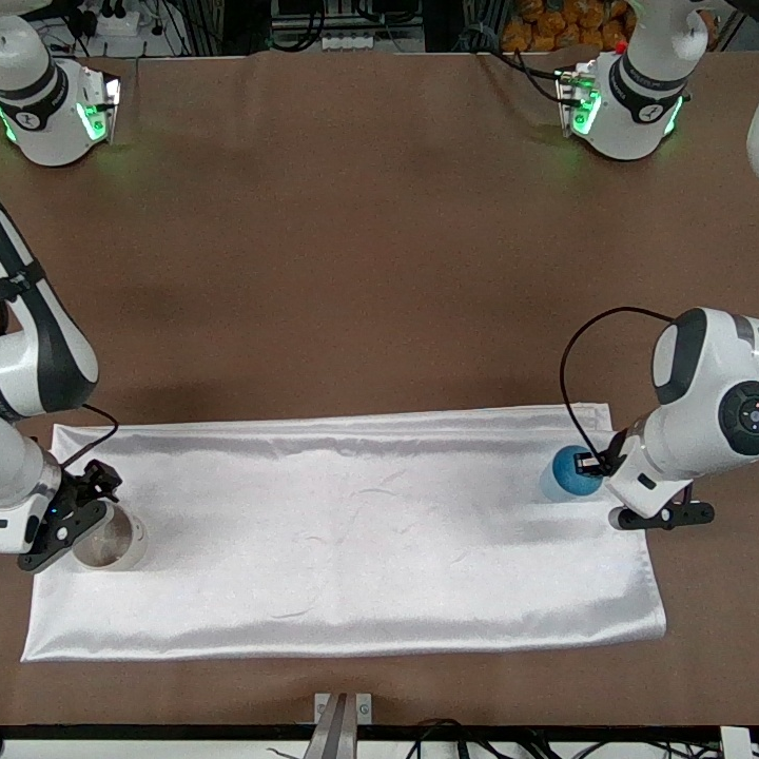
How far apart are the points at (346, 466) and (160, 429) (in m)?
0.30
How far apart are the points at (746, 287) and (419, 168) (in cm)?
59.1
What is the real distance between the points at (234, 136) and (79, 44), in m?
1.36
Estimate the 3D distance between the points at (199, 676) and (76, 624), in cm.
19.4
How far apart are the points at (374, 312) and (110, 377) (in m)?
0.45
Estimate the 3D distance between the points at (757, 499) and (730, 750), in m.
0.35
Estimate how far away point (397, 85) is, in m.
1.31
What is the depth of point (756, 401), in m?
0.65
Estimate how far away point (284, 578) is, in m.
1.02
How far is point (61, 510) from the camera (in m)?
0.85
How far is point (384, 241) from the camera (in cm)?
121.1
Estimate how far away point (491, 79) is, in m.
1.33
